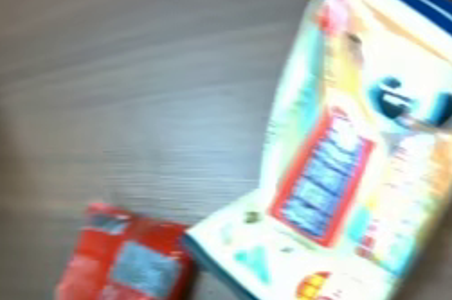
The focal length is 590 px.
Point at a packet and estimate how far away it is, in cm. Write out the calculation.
Pixel: (398, 78)
Edge pixels: (241, 297), (451, 6)
Size in pixels = sqrt((451 - 241)^2 + (297 - 6)^2) = 359 px
Physical size: about 19.7 cm
Depth = focal length * physical size / size in pixels = 590 * 19.7 / 359 = 32.4 cm
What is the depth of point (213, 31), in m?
0.445
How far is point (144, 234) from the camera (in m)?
0.433
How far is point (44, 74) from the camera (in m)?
0.574
